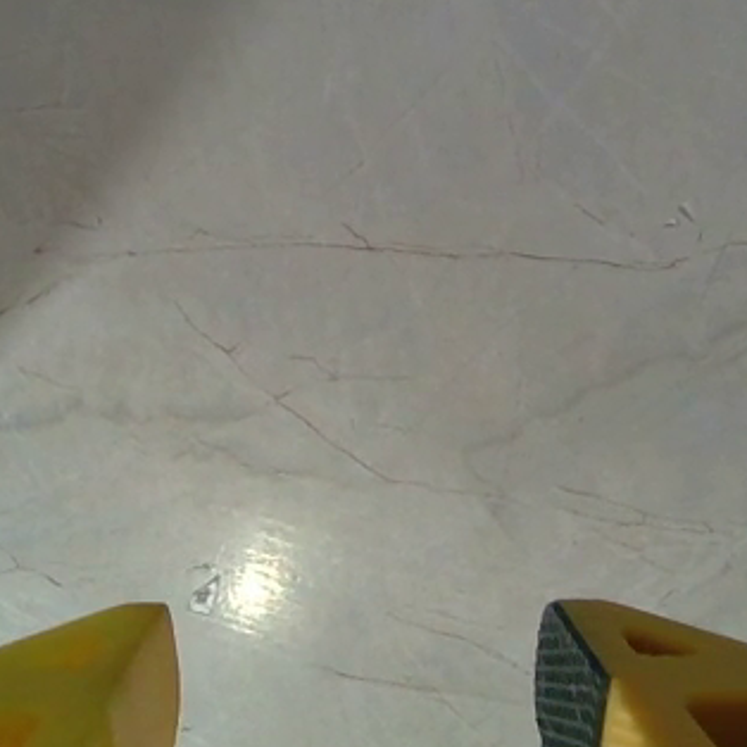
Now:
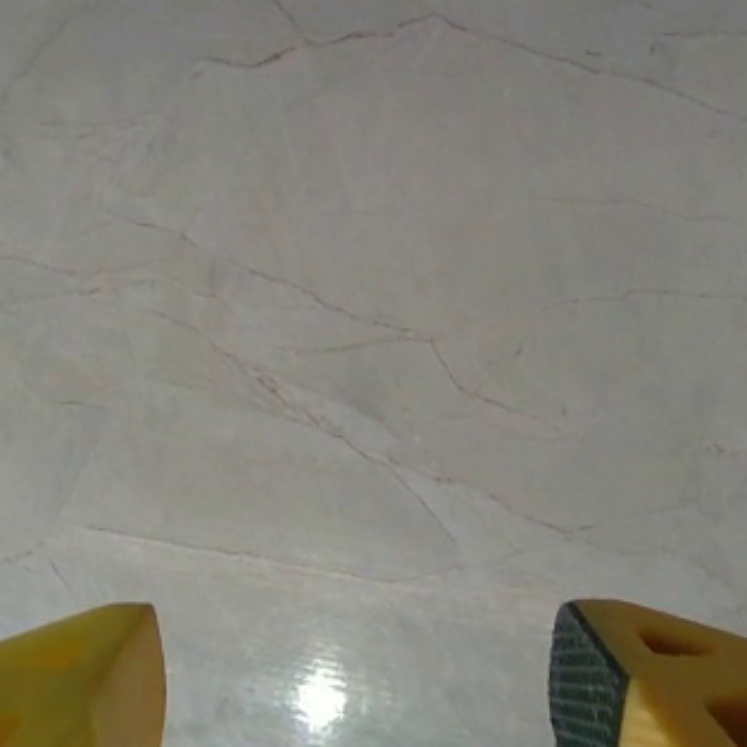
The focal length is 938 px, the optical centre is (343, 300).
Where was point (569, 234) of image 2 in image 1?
out of view
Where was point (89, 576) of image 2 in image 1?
out of view
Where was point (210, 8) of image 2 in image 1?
out of view
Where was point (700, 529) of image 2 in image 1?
out of view
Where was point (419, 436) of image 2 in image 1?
out of view
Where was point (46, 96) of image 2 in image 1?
[581, 455]
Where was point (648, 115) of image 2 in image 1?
out of view
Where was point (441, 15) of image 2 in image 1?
out of view
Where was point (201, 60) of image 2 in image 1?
out of view
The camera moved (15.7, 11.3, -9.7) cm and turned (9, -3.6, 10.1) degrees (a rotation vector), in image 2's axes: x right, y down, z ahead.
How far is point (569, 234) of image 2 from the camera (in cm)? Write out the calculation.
In image 1: out of view, so can't triangulate
Depth ≈ 24.3 cm
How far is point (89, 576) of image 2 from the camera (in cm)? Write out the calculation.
In image 1: out of view, so can't triangulate
Depth ≈ 28.8 cm
